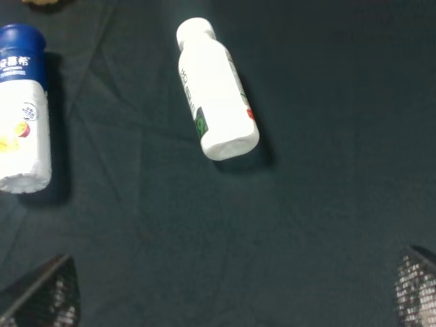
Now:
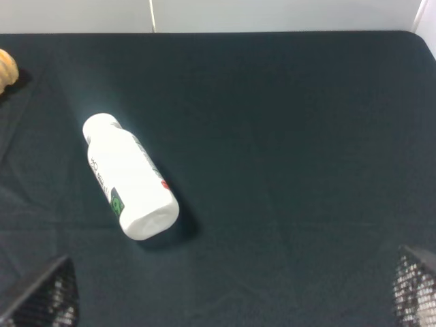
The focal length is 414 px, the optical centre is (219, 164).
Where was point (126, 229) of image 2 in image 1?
[205, 149]
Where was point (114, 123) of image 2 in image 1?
[208, 31]
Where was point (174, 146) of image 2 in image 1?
[265, 64]
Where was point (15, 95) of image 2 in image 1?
out of view
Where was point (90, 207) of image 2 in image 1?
[174, 116]
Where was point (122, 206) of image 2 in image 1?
[206, 129]
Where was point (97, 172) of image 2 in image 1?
[185, 84]
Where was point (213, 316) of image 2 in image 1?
[272, 246]
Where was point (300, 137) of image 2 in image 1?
[402, 79]
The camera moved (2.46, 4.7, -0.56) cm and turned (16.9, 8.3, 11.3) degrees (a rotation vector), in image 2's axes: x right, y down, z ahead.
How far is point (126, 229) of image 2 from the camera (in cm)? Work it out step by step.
In image 1: (205, 149)
Lens distortion: small
Corrected for the turn = (205, 149) rotated by (-16.9, -8.3, -11.3) degrees = (152, 283)
Shift in y = 283 - 229 = 54 px
Pixels from centre = 283 - 164 = 119 px
Depth = (focal length × move down - pixels from centre × move ahead) / shift = (414 × 4.7 - 119 × (-0.56)) / 54 = (1945.8 - (-66.64)) / 54 = 2012.44 / 54 = 37.3 cm
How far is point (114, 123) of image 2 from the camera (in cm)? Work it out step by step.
In image 1: (208, 31)
Lens distortion: small
Corrected for the turn = (208, 31) rotated by (-16.9, -8.3, -11.3) degrees = (136, 166)
Shift in y = 166 - 123 = 43 px
Pixels from centre = 166 - 164 = 2 px
Depth = (focal length × move down - pixels from centre × move ahead) / shift = (414 × 4.7 - 2 × (-0.56)) / 43 = (1945.8 - (-1.12)) / 43 = 1946.92 / 43 = 45.3 cm
